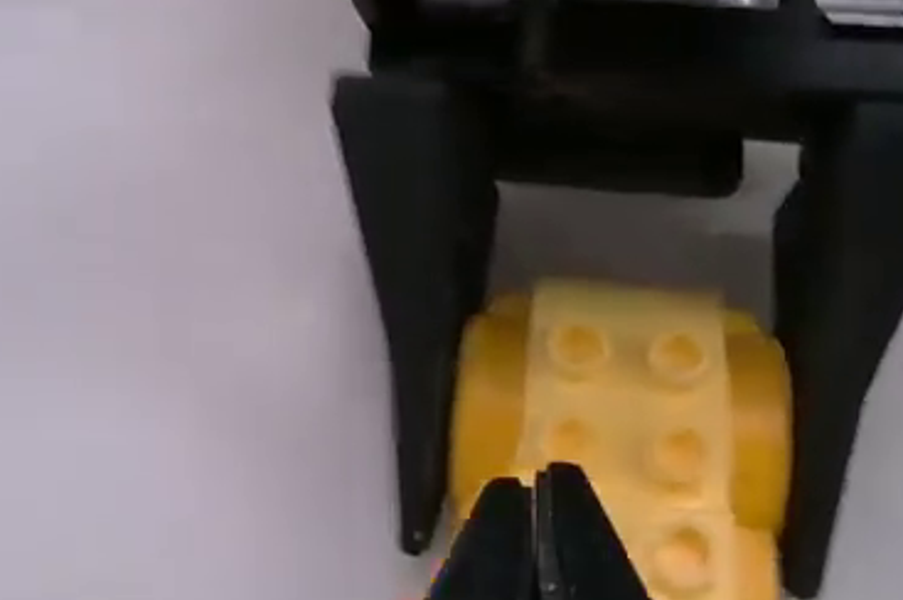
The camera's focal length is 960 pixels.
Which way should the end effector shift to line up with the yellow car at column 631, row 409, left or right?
My answer: right.
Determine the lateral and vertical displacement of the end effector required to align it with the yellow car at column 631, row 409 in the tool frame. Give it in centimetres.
You'd move 1.5 cm to the right and 2.3 cm down.
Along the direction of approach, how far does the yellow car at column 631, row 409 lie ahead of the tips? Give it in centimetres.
The yellow car at column 631, row 409 is 4.5 cm ahead.
